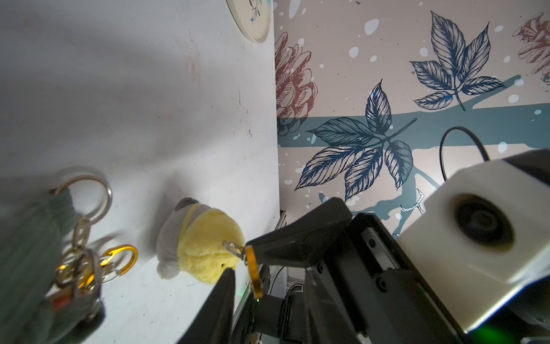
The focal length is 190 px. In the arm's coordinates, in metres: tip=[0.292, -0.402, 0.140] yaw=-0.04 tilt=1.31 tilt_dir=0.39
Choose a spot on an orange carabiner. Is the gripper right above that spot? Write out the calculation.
Orange carabiner: pixel (253, 274)
Spot straight below the gripper: (95, 246)
Offset right in the image ~ -0.003 m
Offset up in the image ~ 0.003 m
Image right, in the arm's axes = (cos(yaw), sin(yaw)) = (cos(-0.04), sin(-0.04)) = (0.999, -0.040)
Image up, in the arm's axes = (-sin(yaw), cos(yaw)) = (0.040, 0.999)
Move = offset right * image right + offset up * image up = -0.003 * (0.999, -0.040) + 0.003 * (0.040, 0.999) = (-0.003, 0.003) m
Goal = tip + move = (0.292, -0.402) + (-0.003, 0.003) = (0.289, -0.399) m
Distance to move = sqrt((-0.003)**2 + 0.003**2) = 0.004 m
Lined up (within 0.02 m)? 0.004 < 0.02, so yes
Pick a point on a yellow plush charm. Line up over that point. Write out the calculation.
Yellow plush charm: pixel (202, 244)
Spot straight below the gripper: (95, 246)
Offset right in the image ~ 0.030 m
Offset up in the image ~ -0.004 m
Image right, in the arm's axes = (cos(yaw), sin(yaw)) = (cos(-0.04), sin(-0.04)) = (0.999, -0.040)
Image up, in the arm's axes = (-sin(yaw), cos(yaw)) = (0.040, 0.999)
Move = offset right * image right + offset up * image up = 0.030 * (0.999, -0.040) + (-0.004) * (0.040, 0.999) = (0.030, -0.005) m
Goal = tip + move = (0.292, -0.402) + (0.030, -0.005) = (0.322, -0.407) m
Distance to move = sqrt(0.030**2 + (-0.005)**2) = 0.030 m
Lined up already (within 0.02 m)? 0.030 >= 0.02, so no
